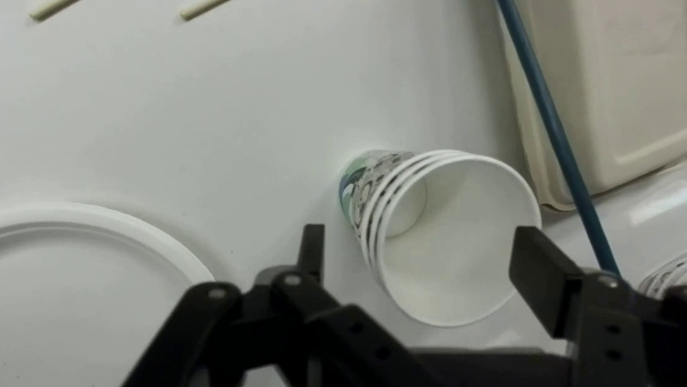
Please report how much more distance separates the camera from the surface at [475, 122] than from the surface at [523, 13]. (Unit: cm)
6.4

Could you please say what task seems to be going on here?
Picking up stacked paper cups

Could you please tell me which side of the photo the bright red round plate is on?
The plate is white, on the left.

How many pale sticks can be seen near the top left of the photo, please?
There are two pale sticks near the top left.

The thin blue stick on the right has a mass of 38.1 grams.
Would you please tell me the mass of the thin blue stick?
The thin blue stick has a mass of 38.1 grams.

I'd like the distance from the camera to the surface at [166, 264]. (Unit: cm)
31.2

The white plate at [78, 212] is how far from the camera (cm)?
28.4

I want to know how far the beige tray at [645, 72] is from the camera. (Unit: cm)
30.3

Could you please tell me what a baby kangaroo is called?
A joey

